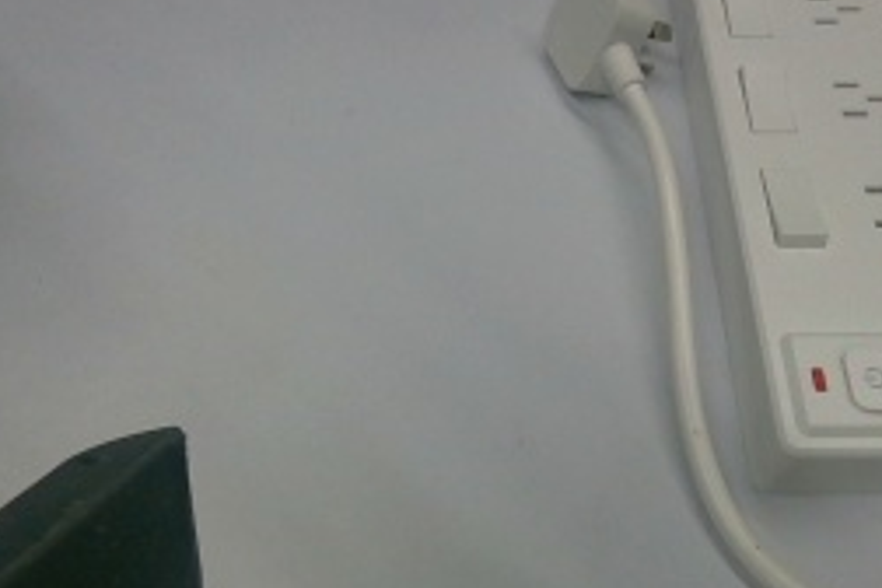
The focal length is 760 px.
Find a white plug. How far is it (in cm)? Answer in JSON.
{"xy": [603, 26], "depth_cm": 25.0}
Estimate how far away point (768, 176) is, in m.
0.222
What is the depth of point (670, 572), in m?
0.194
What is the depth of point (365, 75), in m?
0.282
